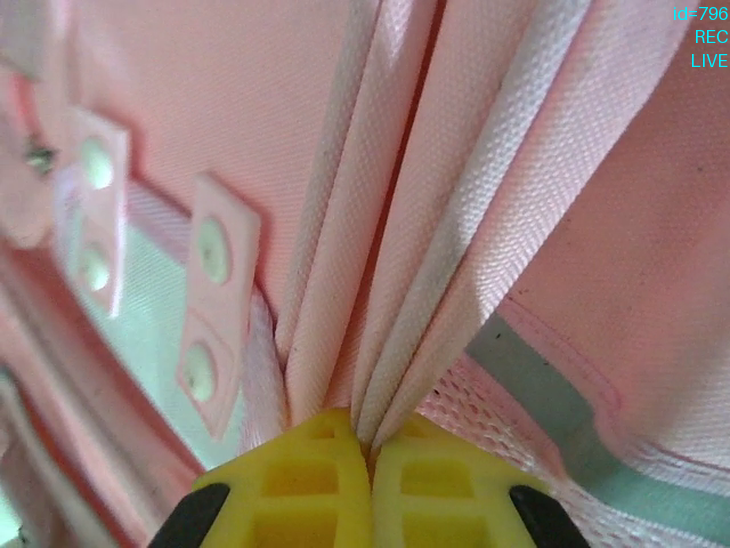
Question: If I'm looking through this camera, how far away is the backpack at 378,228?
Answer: about 0.081m

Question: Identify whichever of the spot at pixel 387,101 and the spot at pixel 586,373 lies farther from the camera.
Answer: the spot at pixel 586,373

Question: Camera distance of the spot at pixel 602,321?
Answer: about 0.093m

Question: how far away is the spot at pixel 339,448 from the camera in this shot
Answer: about 0.074m

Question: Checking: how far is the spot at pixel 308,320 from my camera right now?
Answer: about 0.092m

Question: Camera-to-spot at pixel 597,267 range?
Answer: about 0.091m

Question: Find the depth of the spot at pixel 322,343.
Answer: about 0.091m

